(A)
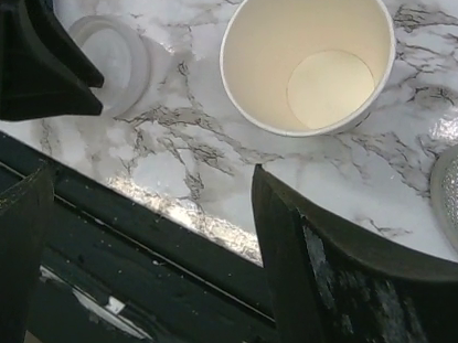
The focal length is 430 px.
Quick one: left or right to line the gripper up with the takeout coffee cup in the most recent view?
Right.
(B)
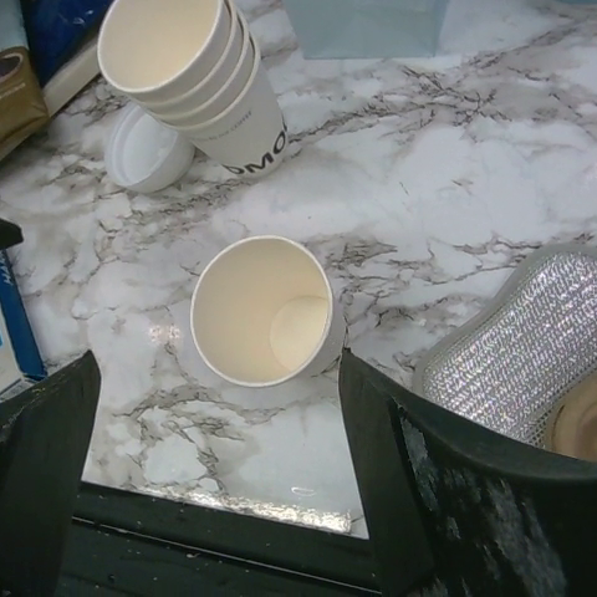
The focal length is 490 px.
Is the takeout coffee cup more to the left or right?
Left.
